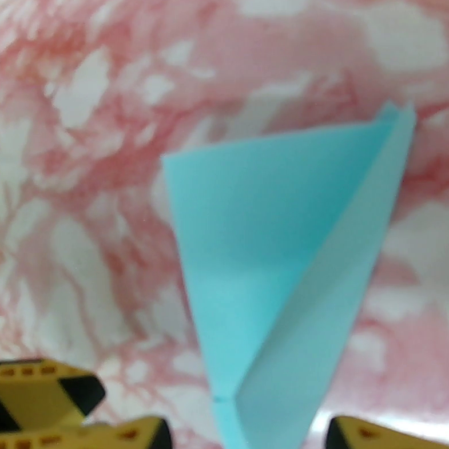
how far the partly light-blue paper at (282,221) from gripper fingers
(in centimetres) Leave out the unit.
=> 7.7
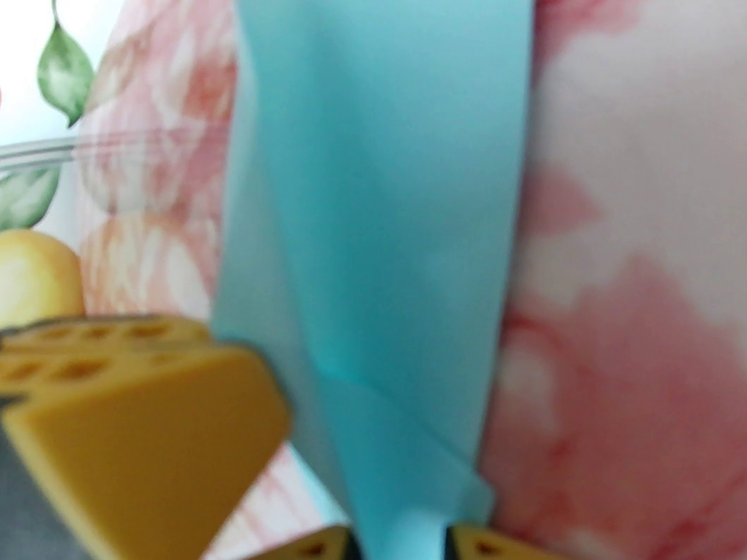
how far the partly light-blue paper at (377,150) from gripper fingers
(in centimetres) Leave out the unit.
=> 8.0
